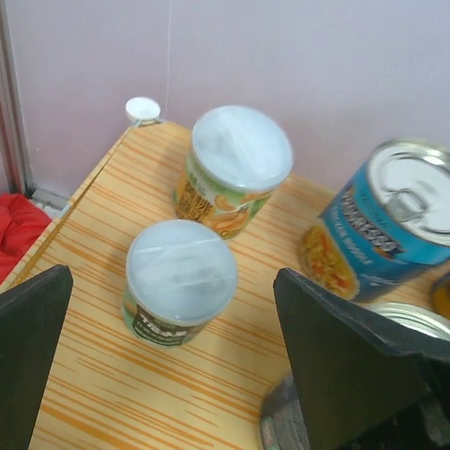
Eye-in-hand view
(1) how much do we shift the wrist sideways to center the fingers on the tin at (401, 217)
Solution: Right 13.9cm
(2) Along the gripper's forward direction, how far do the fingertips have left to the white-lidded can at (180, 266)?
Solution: 4.2cm
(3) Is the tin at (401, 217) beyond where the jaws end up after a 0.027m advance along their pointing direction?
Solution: Yes
